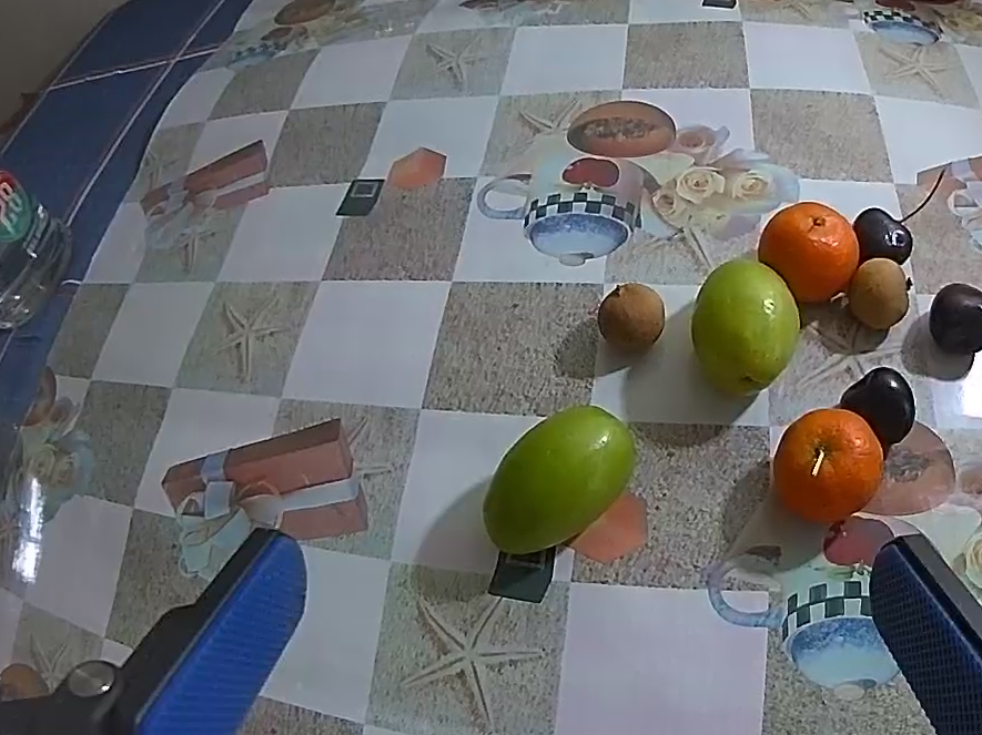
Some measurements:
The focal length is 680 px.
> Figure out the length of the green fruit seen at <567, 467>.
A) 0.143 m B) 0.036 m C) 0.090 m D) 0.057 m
D
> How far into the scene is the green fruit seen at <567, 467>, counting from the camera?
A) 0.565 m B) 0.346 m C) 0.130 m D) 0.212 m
D
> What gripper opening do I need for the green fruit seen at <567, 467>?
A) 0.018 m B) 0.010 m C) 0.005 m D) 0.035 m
D
